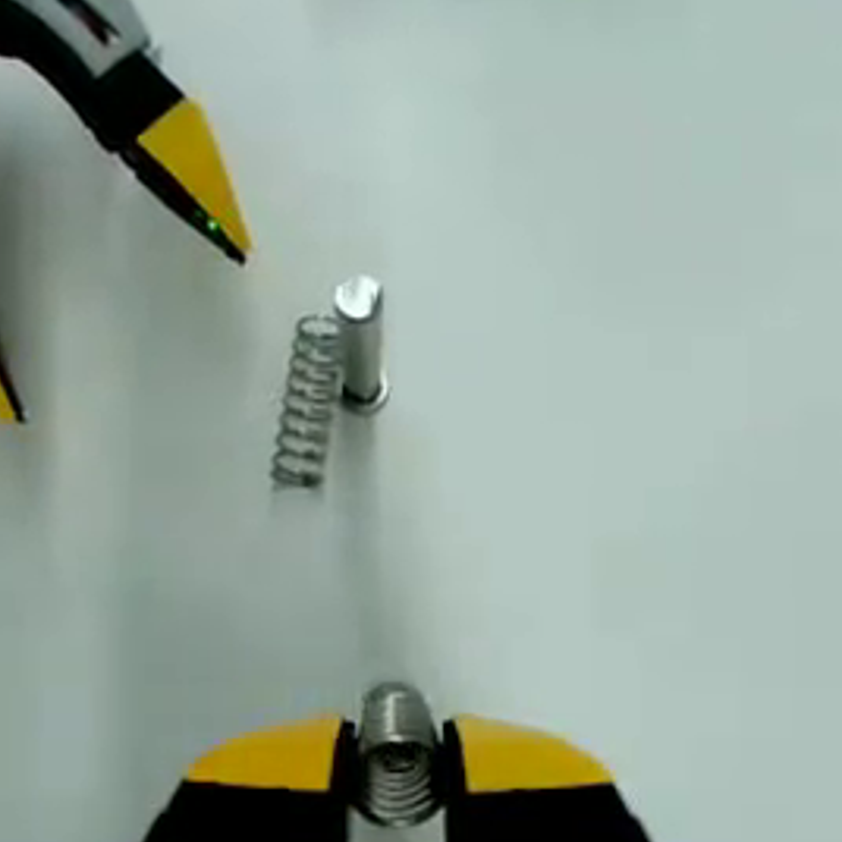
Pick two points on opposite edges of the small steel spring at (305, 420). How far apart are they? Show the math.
Actual size ~ 5.4 cm
Opposite edges: (295, 485), (324, 314)
Apparent size = sqrt((324 - 295)**2 + (485 - 314)**2) = 173 px
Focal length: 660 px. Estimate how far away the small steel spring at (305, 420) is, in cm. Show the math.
Distance = focal length * actual size / apparent size = 660 * 5.4 / 173 = 20.6 cm
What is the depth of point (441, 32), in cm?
27.5
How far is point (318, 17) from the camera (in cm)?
27.7
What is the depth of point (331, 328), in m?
0.206
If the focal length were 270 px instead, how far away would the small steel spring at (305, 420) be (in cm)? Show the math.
Distance = focal length * actual size / apparent size = 270 * 5.4 / 173 = 8.4 cm
